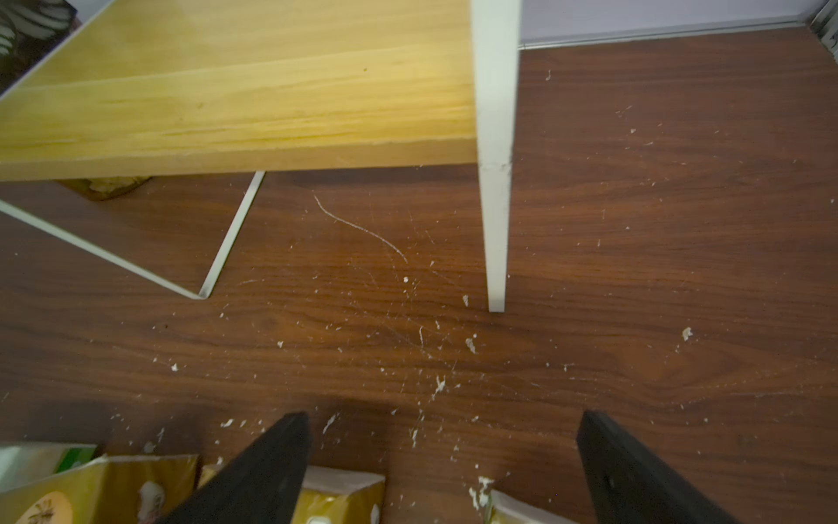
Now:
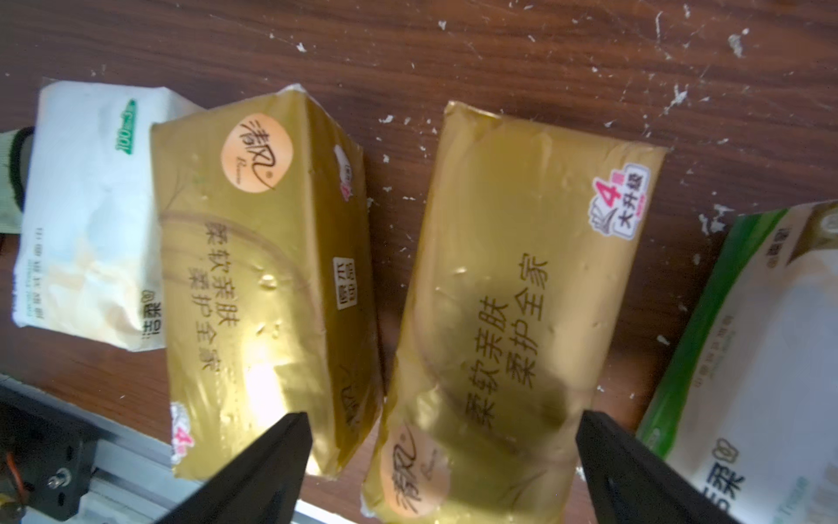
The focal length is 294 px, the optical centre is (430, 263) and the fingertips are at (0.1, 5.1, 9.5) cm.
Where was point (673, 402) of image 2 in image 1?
out of view
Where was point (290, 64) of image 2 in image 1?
[162, 381]
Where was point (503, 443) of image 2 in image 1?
out of view
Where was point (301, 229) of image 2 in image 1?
out of view
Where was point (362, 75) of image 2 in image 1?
[215, 386]
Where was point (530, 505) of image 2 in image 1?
out of view
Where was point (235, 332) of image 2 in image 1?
out of view
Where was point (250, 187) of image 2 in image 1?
out of view
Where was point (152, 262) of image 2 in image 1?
out of view
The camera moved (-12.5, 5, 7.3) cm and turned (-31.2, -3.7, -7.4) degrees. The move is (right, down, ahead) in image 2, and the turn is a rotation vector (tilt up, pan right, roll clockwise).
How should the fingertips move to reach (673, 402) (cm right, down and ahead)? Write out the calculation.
Match in image 1: out of view, so can't triangulate
Depth ≈ 14.7 cm
Right of the camera ≈ 12.1 cm
Down from the camera ≈ 6.5 cm
Offset = (right, down, depth) − fingertips = (12.1, 6.5, 14.7) − (0.1, 5.1, 9.5) = (12.0, 1.4, 5.2) cm
Between the fingers? no
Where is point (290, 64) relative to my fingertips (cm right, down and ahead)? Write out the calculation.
Match in image 1: (162, 381)
Lens distortion: small, but non-square pixels can throw off triangulation
Depth ≈ 21.5 cm
Right of the camera ≈ -10.3 cm
Down from the camera ≈ -13.6 cm
Offset = (right, down, depth) − fingertips = (-10.3, -13.6, 21.5) − (0.1, 5.1, 9.5) = (-10.4, -18.7, 12.0) cm
Between the fingers? no
